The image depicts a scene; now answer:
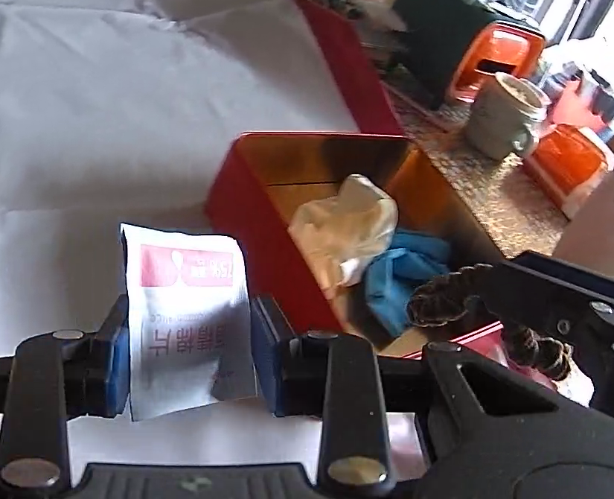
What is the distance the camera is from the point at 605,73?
2619 mm

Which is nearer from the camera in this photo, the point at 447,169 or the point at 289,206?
the point at 289,206

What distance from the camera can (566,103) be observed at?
8.341 feet

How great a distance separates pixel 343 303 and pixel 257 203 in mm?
98

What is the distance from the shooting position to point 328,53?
571mm

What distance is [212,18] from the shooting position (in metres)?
0.57

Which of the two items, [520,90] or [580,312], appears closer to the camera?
[580,312]

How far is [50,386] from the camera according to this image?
76 mm

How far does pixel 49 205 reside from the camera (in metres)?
0.34

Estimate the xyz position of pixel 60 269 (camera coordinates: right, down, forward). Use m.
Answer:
(-0.143, 0.015, 0.306)

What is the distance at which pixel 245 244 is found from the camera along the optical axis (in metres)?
0.35

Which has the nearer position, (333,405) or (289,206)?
(333,405)

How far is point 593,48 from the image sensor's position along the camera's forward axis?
2.63 meters

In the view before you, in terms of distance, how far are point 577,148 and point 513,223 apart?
0.555ft

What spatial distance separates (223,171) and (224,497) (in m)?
0.32

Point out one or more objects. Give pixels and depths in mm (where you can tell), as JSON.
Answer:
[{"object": "red box", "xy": [245, 194], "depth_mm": 350}, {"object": "scrunchie", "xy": [446, 294]}, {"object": "blue cloth", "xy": [405, 275], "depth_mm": 409}]

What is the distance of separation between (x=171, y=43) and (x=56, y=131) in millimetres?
202

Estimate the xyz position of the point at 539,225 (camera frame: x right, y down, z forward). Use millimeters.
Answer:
(274, -20, 614)
